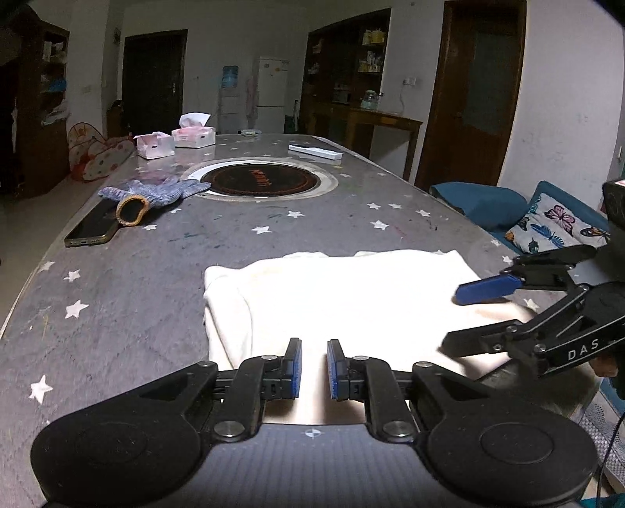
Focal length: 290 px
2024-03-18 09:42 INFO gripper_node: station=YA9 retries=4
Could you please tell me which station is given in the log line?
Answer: YA9
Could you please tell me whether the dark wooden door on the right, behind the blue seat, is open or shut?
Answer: The door appears to be shut.
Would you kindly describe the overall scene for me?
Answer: A grey table printed with white stars fills most of the view, with a cream cloth lying in front of a black gripper and a second gripper reaching in from the right. Further along the table are a round dark panel, a phone, a bluish bunched item with a ring, and two tissue packs. Behind it is a room with white walls, dark wooden doors, a shelving unit and a white fridge.
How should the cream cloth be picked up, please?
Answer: Gently pinch an edge and lift slowly.
The cream garment at pixel x=332, y=297 and the tabletop at pixel x=129, y=297: distance?
Answer: Approx. 0.180 m.
How far is the cream garment at pixel x=332, y=297 from where the picture was taken?
Answer: Approx. 0.217 m.
